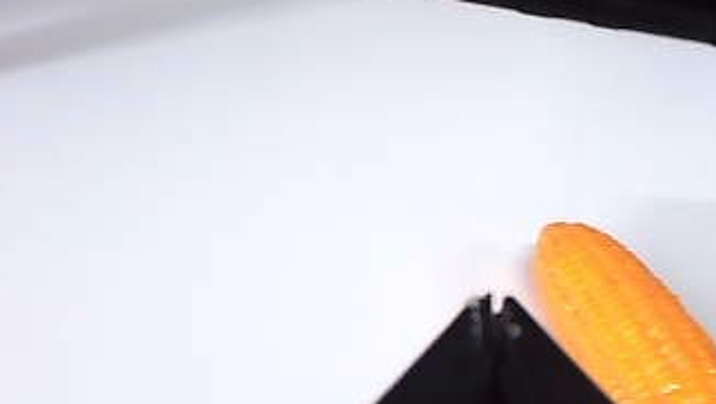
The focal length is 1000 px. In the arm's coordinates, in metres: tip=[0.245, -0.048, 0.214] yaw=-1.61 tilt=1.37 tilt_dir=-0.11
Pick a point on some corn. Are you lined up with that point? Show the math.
Corn: pixel (621, 325)
Where the gripper would land if lowered vertically: below the picture
Error right in the picture ≈ 0.096 m
Error up in the picture ≈ 0.177 m
Picture right, in the arm's axes = (cos(yaw), sin(yaw)) = (cos(-1.61), sin(-1.61)) = (-0.039, -0.999)
Picture up, in the arm's axes = (-sin(yaw), cos(yaw)) = (0.999, -0.039)
Move = error right × picture right + error up × picture up = 0.096 × (-0.039, -0.999) + 0.177 × (0.999, -0.039) = (0.173, -0.103) m
Target = tip + move = (0.245, -0.048) + (0.173, -0.103) = (0.418, -0.151) m
Distance to move = √(0.173² + (-0.103)²) = 0.201 m
Lined up (within 0.02 m)? 0.201 ≥ 0.02, so no
